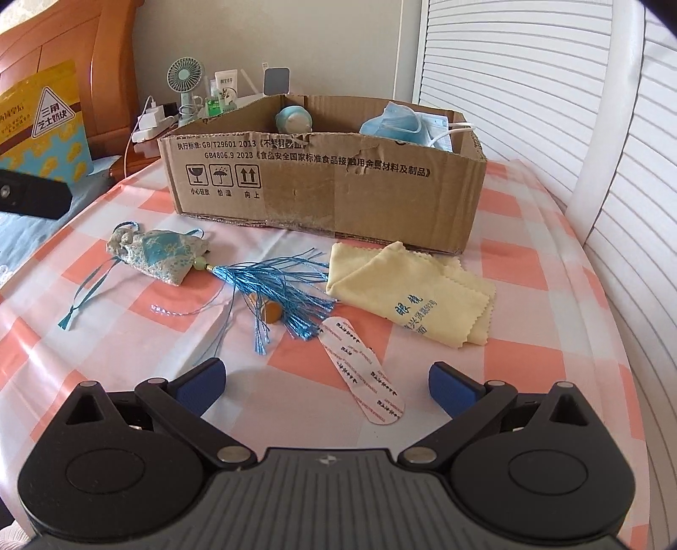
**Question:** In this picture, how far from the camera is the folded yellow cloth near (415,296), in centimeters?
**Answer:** 18.5

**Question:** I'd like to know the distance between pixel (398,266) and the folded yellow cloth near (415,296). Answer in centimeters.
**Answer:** 2.7

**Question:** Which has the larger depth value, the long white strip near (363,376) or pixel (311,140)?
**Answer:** pixel (311,140)

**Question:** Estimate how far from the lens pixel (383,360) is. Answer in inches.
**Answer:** 6.3

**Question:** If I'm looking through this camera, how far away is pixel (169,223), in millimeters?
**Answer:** 261

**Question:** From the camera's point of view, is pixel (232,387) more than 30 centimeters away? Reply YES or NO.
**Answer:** NO

